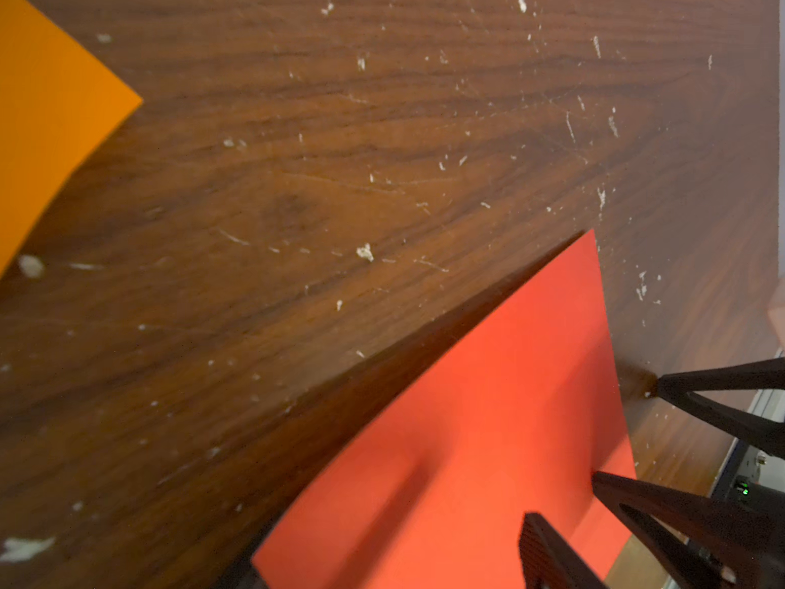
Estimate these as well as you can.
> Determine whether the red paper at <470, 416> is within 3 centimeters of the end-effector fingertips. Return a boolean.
false
